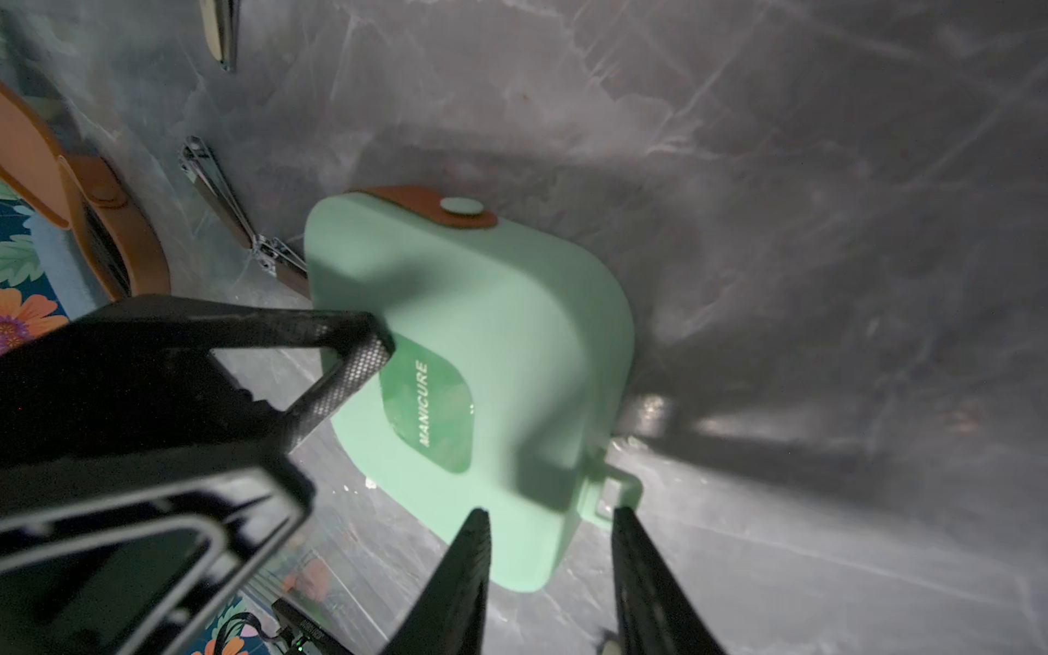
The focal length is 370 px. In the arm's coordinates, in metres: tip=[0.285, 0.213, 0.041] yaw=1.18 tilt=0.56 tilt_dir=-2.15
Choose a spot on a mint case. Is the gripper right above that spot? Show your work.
Mint case: pixel (502, 317)
Spot straight below the gripper: (538, 525)
Error right in the image ≈ -0.010 m
Error up in the image ≈ 0.052 m
Image right, in the arm's axes = (cos(yaw), sin(yaw)) = (cos(1.18), sin(1.18)) = (0.381, 0.925)
Image up, in the arm's axes = (-sin(yaw), cos(yaw)) = (-0.925, 0.381)
Move = error right × image right + error up × image up = -0.010 × (0.381, 0.925) + 0.052 × (-0.925, 0.381) = (-0.052, 0.011) m
Target = tip + move = (0.285, 0.213) + (-0.052, 0.011) = (0.233, 0.224) m
Length of the move = √((-0.052)² + 0.011²) = 0.053 m
Lined up (within 0.02 m)? 0.053 ≥ 0.02, so no
